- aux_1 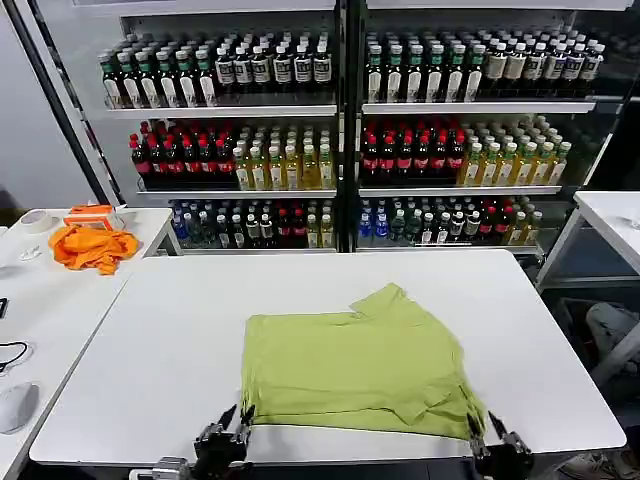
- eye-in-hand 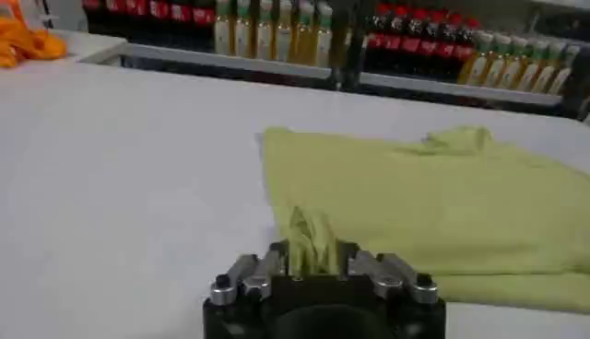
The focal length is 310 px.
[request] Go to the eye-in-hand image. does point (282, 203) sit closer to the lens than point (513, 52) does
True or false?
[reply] true
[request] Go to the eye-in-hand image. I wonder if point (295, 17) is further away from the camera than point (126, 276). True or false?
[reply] true
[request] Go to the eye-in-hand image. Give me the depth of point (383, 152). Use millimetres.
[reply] 447 millimetres
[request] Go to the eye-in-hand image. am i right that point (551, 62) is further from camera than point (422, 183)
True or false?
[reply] true
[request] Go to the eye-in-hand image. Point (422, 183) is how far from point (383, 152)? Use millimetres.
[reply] 78 millimetres
